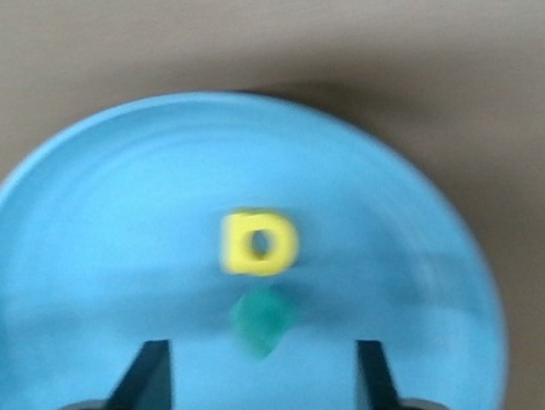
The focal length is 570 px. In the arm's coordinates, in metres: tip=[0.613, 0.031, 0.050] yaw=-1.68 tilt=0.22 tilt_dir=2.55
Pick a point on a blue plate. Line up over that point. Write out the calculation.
Blue plate: at (96, 242)
Spot straight below the gripper: (284, 280)
Offset right in the image ≈ -0.072 m
Offset up in the image ≈ 0.014 m
Image right, in the arm's axes = (cos(yaw), sin(yaw)) = (cos(-1.68), sin(-1.68)) = (-0.109, -0.994)
Image up, in the arm's axes = (-sin(yaw), cos(yaw)) = (0.994, -0.109)
Move = offset right × image right + offset up × image up = -0.072 × (-0.109, -0.994) + 0.014 × (0.994, -0.109) = (0.022, 0.070) m
New position = tip + move = (0.613, 0.031) + (0.022, 0.070) = (0.635, 0.101) m
Distance to move = √(0.022² + 0.070²) = 0.073 m
Already lined up (within 0.02 m)? 0.073 ≥ 0.02, so no
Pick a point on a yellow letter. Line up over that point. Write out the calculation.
Yellow letter: at (242, 225)
Spot straight below the gripper: (284, 280)
Offset right in the image ≈ -0.014 m
Offset up in the image ≈ 0.025 m
Image right, in the arm's axes = (cos(yaw), sin(yaw)) = (cos(-1.68), sin(-1.68)) = (-0.109, -0.994)
Image up, in the arm's axes = (-sin(yaw), cos(yaw)) = (0.994, -0.109)
Move = offset right × image right + offset up × image up = -0.014 × (-0.109, -0.994) + 0.025 × (0.994, -0.109) = (0.026, 0.011) m
New position = tip + move = (0.613, 0.031) + (0.026, 0.011) = (0.639, 0.042) m
Distance to move = √(0.026² + 0.011²) = 0.028 m
Already lined up (within 0.02 m)? 0.028 ≥ 0.02, so no
